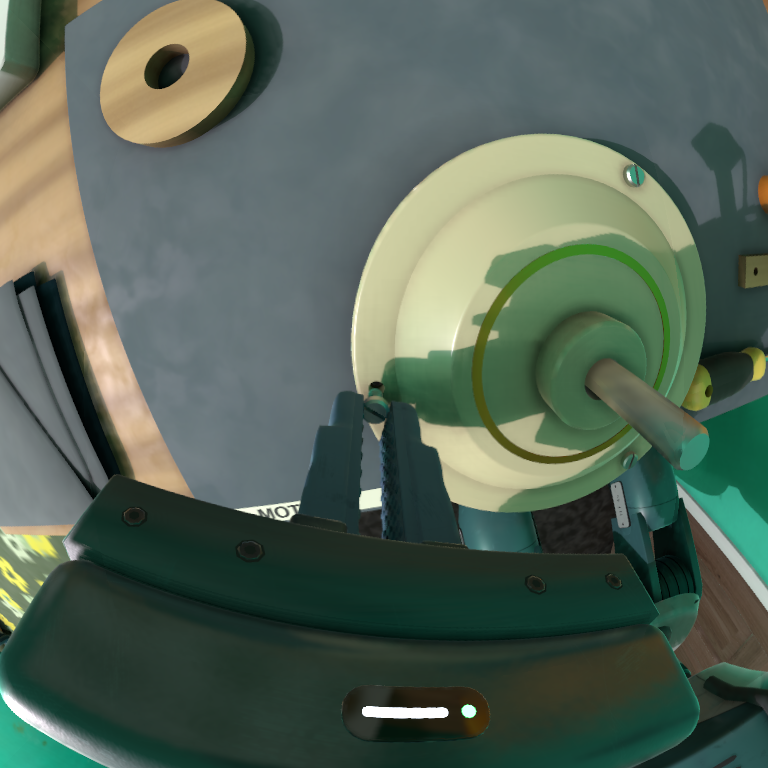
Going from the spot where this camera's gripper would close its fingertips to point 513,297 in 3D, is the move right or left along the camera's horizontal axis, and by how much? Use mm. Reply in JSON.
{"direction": "right", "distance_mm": 53}

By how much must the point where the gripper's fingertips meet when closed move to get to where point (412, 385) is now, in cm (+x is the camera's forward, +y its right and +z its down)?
(0.9, 1.7, -1.3)

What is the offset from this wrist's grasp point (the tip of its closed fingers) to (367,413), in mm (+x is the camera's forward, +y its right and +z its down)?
(-7, -2, -3)

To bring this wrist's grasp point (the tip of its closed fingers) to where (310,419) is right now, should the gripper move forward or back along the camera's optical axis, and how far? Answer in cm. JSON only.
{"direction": "forward", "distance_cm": 7.4}

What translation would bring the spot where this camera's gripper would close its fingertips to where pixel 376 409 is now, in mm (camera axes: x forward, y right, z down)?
(-7, 2, -4)

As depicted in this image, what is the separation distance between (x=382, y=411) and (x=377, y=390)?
16 mm

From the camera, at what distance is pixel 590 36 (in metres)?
0.133

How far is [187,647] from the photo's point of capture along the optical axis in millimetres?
35

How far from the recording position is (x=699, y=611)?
757mm

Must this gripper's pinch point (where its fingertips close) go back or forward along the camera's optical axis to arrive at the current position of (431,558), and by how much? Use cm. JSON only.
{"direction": "back", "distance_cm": 9.0}

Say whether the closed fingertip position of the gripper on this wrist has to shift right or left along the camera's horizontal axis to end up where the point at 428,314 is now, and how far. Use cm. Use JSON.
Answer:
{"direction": "right", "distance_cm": 2.2}

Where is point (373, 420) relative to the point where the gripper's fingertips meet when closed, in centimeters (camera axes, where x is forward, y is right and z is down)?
(-0.5, 0.1, 0.0)

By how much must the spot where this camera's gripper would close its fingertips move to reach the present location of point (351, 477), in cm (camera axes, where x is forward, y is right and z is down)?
(-5.3, -0.4, 1.1)

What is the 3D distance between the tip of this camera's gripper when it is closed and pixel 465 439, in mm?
42

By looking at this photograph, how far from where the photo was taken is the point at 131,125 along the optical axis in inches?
5.40

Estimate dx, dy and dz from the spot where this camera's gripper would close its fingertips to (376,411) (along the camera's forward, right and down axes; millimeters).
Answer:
(-7, 2, -3)

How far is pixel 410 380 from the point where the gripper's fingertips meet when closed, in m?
0.024

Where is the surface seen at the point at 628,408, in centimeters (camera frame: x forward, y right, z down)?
(10.5, 7.8, 0.8)
